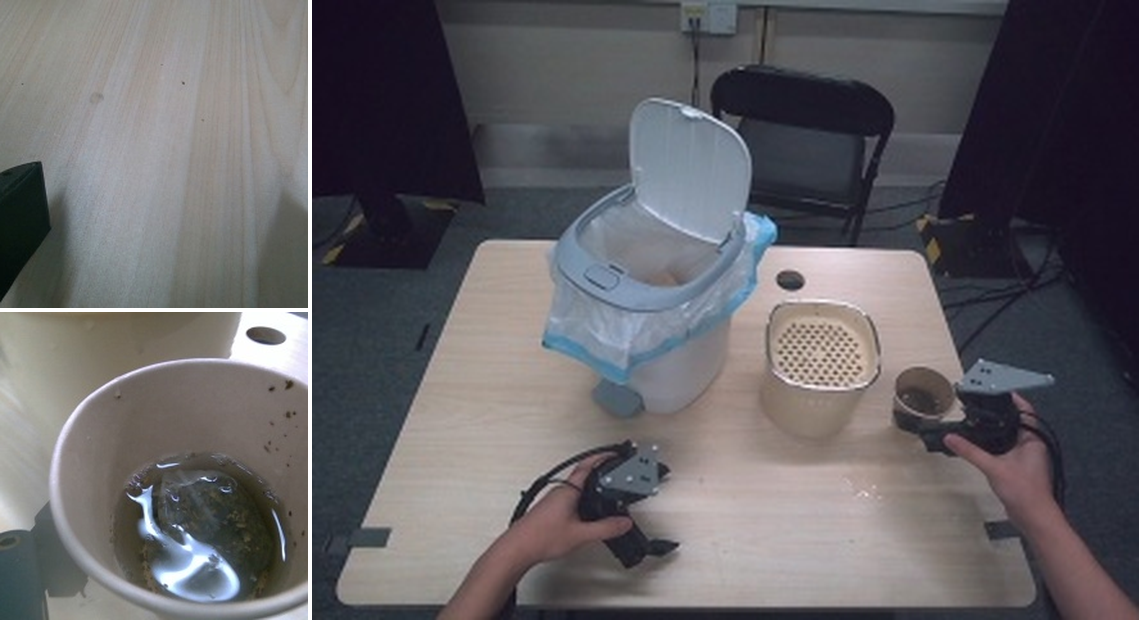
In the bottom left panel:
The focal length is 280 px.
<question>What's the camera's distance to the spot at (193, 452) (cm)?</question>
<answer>Close to 11.4 cm.</answer>
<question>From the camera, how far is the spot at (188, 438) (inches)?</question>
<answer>It's roughly 4.4 in from the lens.</answer>
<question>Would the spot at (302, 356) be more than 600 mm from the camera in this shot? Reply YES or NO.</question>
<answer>NO.</answer>
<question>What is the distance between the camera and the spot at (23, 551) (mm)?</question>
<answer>About 62 mm.</answer>
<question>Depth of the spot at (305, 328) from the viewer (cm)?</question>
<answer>36.1 cm.</answer>
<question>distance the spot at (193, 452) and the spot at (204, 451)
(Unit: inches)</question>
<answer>Approximately 0.2 in.</answer>
